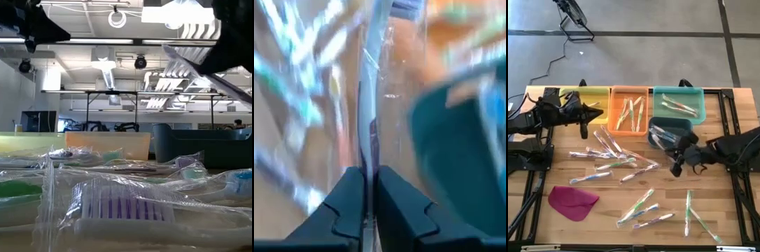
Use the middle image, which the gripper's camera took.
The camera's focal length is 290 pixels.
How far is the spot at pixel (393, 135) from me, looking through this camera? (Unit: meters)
0.293 meters.
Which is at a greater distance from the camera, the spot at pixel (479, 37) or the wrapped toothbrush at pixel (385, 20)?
I think the spot at pixel (479, 37).
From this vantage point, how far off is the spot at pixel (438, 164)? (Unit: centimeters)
Its depth is about 27.3 centimeters.
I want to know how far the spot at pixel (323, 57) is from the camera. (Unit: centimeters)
32.8 centimeters or so.
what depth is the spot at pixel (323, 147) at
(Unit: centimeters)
Roughly 28.4 centimeters from the viewpoint.
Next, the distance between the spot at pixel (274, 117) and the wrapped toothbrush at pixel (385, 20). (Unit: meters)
Best guess: 0.243 meters.
